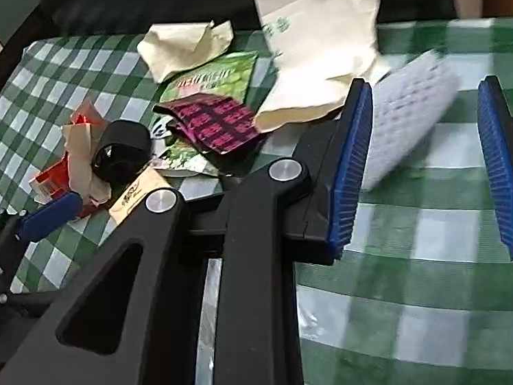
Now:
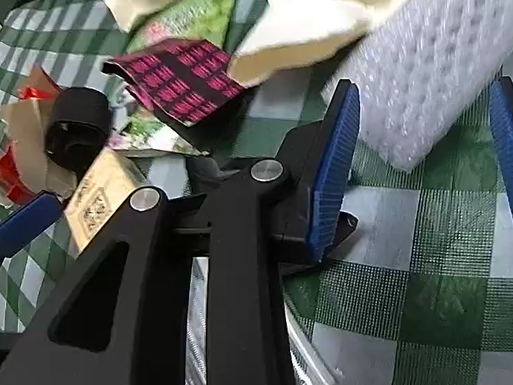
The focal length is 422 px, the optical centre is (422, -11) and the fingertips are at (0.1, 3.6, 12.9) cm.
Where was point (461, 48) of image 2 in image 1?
[402, 118]
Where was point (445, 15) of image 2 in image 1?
[394, 97]
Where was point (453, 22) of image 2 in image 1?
[398, 103]
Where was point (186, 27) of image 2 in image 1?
[214, 86]
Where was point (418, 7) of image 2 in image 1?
[379, 91]
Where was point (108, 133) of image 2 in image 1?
[149, 156]
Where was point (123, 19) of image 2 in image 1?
[158, 72]
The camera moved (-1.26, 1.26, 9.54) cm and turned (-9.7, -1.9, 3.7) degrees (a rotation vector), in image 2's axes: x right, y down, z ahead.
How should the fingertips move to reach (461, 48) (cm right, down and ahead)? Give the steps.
Same point in image 1: (402, 118)
Lens distortion: small
With the camera's turn undone = (402, 118) rotated by (9.7, 1.9, -3.7) degrees = (422, 44)
Shift in x = 422 − 461 = -39 px
Pixels from centre = 422 − 422 = 0 px
Depth = (focal length × move right − pixels from centre × move ahead) ÷ shift = (422 × (-1.26) − 0 × 9.54) ÷ (-39) = (-531.72 − 0) ÷ (-39) = -531.72 ÷ (-39) = 13.6 cm
Right of the camera = (x − centre x) × depth ÷ focal length = (461 − 422) × 13.6 ÷ 422 = 1.3 cm
Down from the camera = (y − centre y) × depth ÷ focal length = (48 − (-11)) × 13.6 ÷ 422 = 1.9 cm
From the fingertips = (right, down, depth) − fingertips = (1.3, 1.9, 13.6) − (0.1, 3.6, 12.9) = (1.2, -1.7, 0.7) cm
Is that point where the fingertips would close? maybe
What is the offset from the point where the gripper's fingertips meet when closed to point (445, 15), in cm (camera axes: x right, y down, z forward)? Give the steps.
Same point in image 1: (394, 97)
Lens distortion: small
With the camera's turn undone = (394, 97) rotated by (9.7, 1.9, -3.7) degrees = (413, 24)
Shift in x = 413 − 445 = -32 px
Pixels from centre = 413 − 422 = -9 px
Depth = (focal length × move right − pixels from centre × move ahead) ÷ shift = (422 × (-1.26) − (-9) × 9.54) ÷ (-32) = (-531.72 − (-85.86)) ÷ (-32) = -445.86 ÷ (-32) = 13.9 cm
Right of the camera = (x − centre x) × depth ÷ focal length = (445 − 422) × 13.9 ÷ 422 = 0.8 cm
Down from the camera = (y − centre y) × depth ÷ focal length = (15 − (-11)) × 13.9 ÷ 422 = 0.9 cm
From the fingertips = (right, down, depth) − fingertips = (0.8, 0.9, 13.9) − (0.1, 3.6, 12.9) = (0.7, -2.7, 1.0) cm
Is that point where the fingertips would close? no
